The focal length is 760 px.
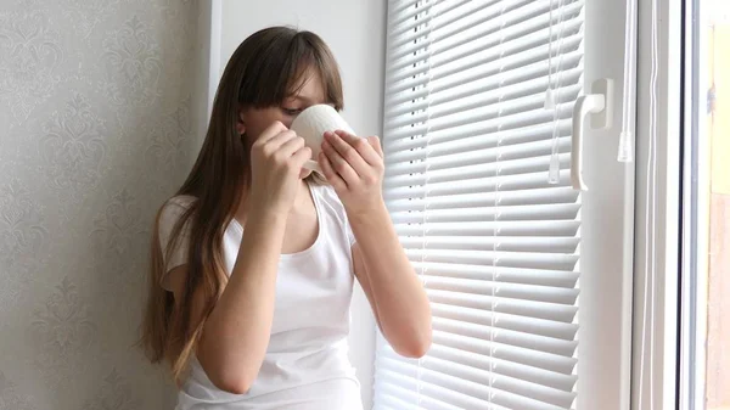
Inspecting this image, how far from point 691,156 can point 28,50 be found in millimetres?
1171

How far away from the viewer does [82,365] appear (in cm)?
146

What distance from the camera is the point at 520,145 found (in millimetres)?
1156

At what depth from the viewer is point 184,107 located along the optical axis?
1.56m

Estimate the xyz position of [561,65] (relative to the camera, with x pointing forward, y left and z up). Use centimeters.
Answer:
(106, -27, 19)

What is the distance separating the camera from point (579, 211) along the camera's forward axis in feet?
3.34

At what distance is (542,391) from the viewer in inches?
42.1

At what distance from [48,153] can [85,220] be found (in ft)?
0.47

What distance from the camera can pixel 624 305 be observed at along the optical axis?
96 centimetres

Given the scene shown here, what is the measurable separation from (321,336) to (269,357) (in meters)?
0.09

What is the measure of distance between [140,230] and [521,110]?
0.80 metres

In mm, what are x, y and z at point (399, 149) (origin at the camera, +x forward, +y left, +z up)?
(1543, -70, 113)

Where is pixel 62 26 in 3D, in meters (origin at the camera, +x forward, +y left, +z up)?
(1.46, 0.58, 0.34)

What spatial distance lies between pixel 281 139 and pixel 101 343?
656 millimetres

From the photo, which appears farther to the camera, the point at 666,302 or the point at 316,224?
the point at 316,224

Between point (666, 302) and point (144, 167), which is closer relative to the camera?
point (666, 302)

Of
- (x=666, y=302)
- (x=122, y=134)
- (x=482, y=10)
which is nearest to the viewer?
(x=666, y=302)

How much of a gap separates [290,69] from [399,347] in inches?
19.1

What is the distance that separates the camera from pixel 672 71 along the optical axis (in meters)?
0.94

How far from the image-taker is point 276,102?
3.96 ft

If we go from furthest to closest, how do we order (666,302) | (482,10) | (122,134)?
(122,134), (482,10), (666,302)

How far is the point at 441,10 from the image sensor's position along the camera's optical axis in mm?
1396

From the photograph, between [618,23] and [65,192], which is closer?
[618,23]
